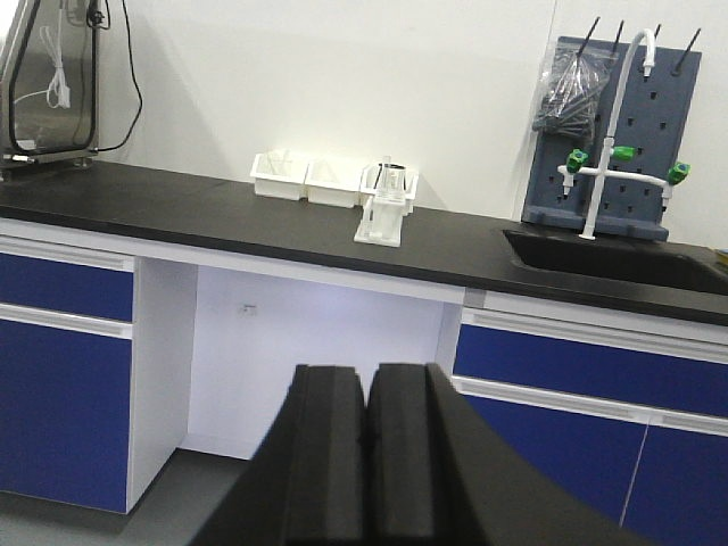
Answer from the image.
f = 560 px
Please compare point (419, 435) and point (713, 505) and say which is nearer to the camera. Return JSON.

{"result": "point (419, 435)"}

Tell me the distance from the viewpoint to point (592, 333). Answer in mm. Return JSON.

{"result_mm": 1069}

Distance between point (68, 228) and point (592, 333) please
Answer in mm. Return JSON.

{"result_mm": 1028}

